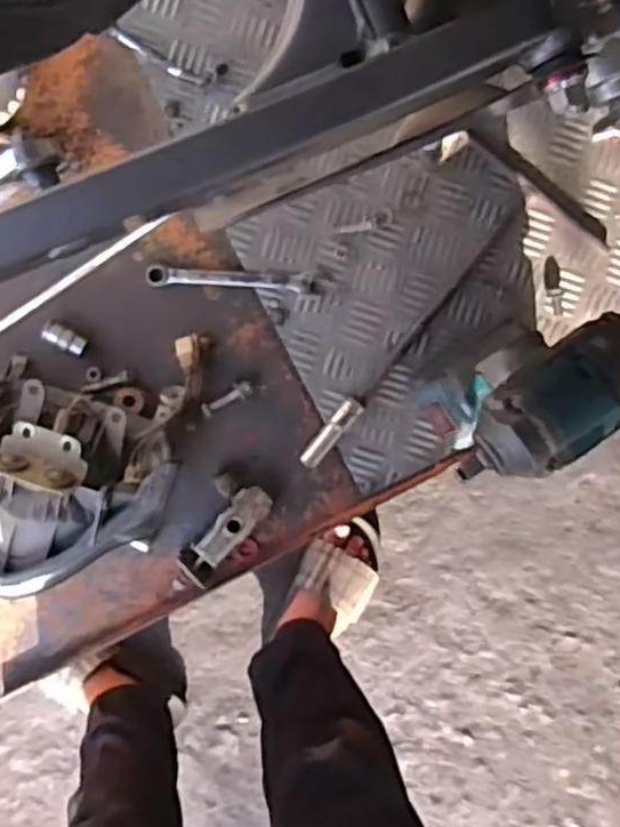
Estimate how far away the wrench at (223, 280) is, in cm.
70.0
